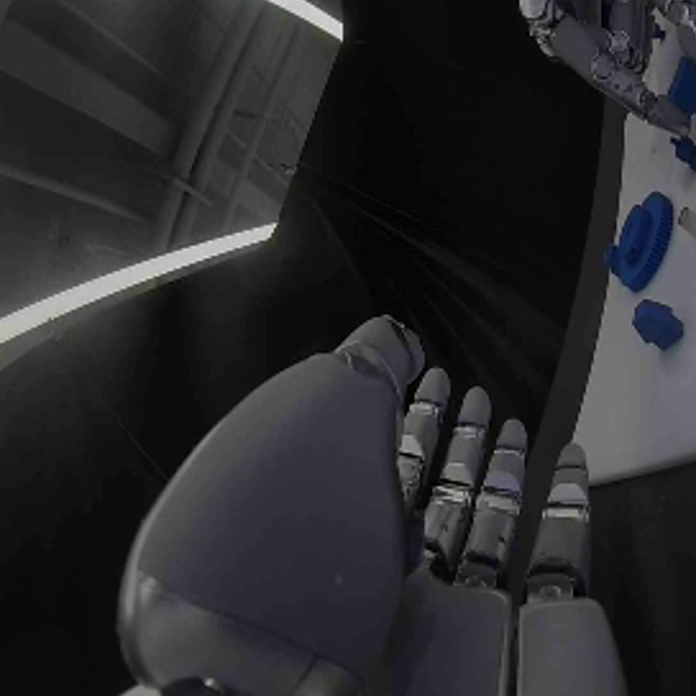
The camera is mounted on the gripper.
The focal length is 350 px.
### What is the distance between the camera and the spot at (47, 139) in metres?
1.4

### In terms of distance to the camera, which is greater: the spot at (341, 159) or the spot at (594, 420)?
spot at (341, 159)

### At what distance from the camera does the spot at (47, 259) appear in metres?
1.8

